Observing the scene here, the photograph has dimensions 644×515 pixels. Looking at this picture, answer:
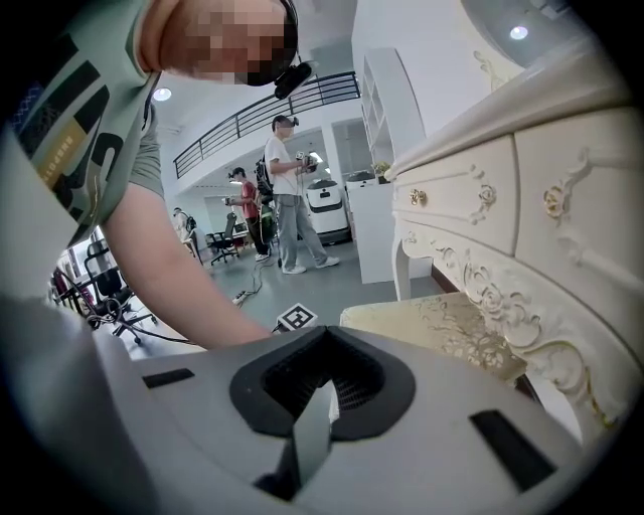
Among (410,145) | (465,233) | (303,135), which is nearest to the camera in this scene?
(465,233)

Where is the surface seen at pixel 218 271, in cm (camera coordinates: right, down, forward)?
(-195.0, 29.5, 244.1)

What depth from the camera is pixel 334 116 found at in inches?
97.61

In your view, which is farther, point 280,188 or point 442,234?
point 280,188

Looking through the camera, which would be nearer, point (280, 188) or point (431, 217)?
point (431, 217)

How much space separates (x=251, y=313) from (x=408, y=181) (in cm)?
132.9

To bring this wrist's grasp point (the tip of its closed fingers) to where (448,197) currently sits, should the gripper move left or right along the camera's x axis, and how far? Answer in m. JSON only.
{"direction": "right", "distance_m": 0.198}

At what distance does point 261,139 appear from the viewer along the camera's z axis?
285.8 cm

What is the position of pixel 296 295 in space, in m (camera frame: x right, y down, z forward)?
(-0.256, 0.356, 1.301)

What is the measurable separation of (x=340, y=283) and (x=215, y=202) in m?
6.01

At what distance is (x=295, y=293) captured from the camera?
1.34 metres

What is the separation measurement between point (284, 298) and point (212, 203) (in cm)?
572.2

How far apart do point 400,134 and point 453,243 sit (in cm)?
105.7

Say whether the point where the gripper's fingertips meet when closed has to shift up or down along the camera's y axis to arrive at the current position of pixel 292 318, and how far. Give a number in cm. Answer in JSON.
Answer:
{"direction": "down", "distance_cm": 7.6}

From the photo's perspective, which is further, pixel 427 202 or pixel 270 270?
pixel 270 270

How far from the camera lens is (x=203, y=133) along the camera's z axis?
3021mm

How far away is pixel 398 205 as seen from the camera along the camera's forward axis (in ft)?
1.29

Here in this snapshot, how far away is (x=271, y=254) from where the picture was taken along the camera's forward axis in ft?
9.04

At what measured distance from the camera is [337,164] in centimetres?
282.9

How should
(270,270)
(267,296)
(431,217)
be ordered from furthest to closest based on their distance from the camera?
(270,270) → (267,296) → (431,217)

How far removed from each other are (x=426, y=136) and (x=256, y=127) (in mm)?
3917

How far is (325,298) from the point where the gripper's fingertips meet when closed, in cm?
111.2

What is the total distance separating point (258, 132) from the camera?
9.216 ft

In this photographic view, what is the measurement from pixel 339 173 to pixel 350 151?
69.47 inches

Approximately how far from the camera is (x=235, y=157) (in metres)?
3.08

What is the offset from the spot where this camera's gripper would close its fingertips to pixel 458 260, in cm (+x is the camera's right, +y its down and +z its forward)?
(20.6, -4.5, 7.8)

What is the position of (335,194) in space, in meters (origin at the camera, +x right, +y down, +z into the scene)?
(0.167, -0.988, 2.379)
